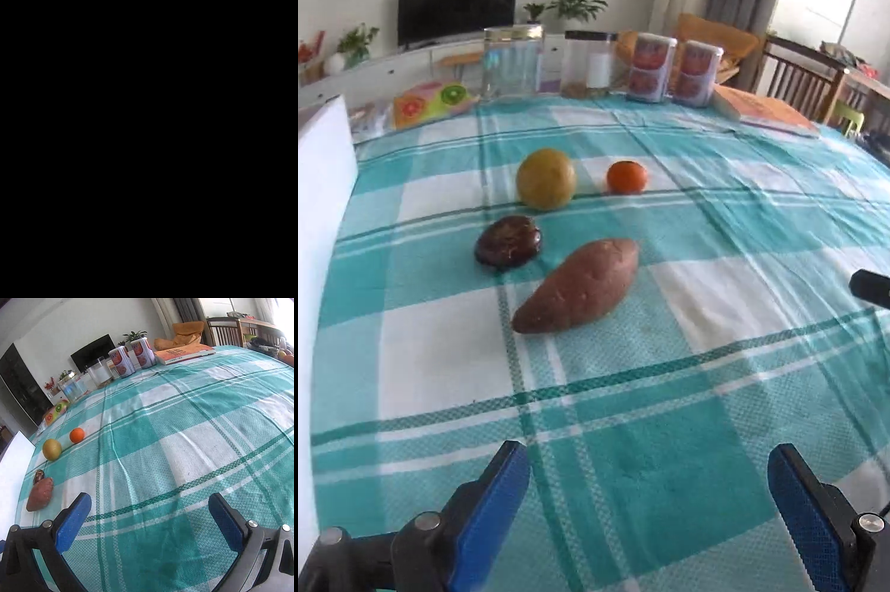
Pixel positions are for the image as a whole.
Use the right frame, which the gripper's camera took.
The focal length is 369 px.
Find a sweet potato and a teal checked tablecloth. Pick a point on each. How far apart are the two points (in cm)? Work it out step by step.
Sweet potato: pixel (580, 293), depth ≈ 18.2 cm
Teal checked tablecloth: pixel (711, 324), depth ≈ 22.4 cm
Gap across the image ≈ 7.4 cm
Depth gap = 22.4 − 18.2 = 4.2 cm
Straight-line distance = √(gap across the image² + depth gap²) = √(7.4² + 4.2²) = 8.5 cm
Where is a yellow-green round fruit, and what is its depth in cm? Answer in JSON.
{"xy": [545, 178], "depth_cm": 24.1}
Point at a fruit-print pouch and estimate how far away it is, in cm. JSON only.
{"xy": [431, 101], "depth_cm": 34.7}
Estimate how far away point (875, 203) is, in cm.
44.1
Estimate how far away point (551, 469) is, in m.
0.156
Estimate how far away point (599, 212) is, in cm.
27.8
